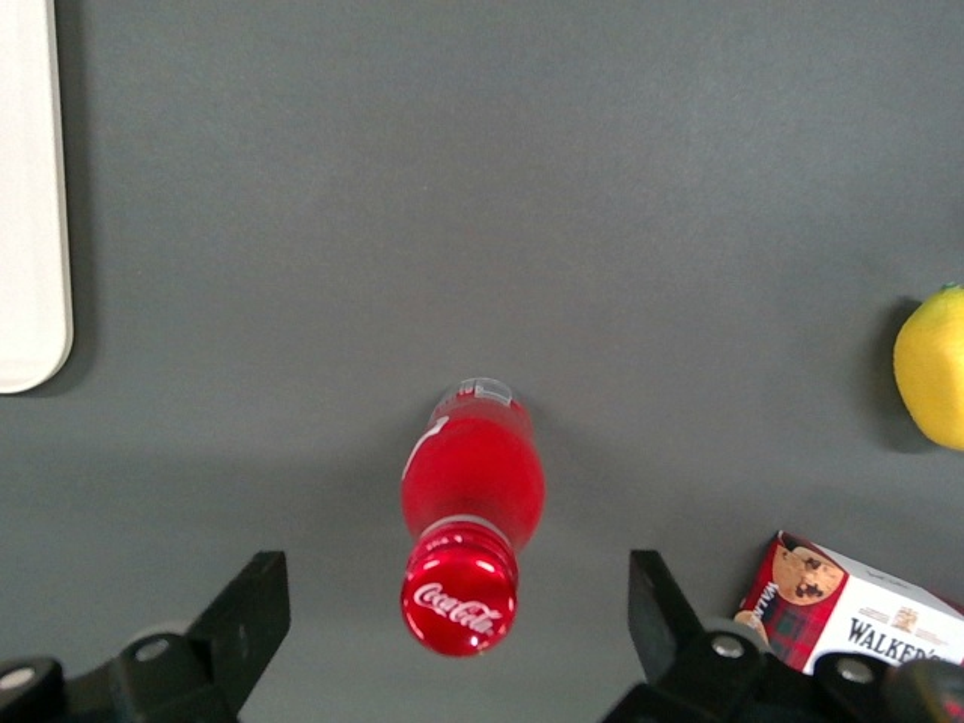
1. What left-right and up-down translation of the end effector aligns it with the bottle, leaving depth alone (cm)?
Slide 0.5 cm to the right and 1.1 cm up.
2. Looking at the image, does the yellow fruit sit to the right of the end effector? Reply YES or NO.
YES.
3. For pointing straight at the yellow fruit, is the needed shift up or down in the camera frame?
Looks like up.
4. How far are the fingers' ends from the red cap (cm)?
Something like 1.2 cm.
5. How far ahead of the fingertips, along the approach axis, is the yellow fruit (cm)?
It's 13.9 cm.
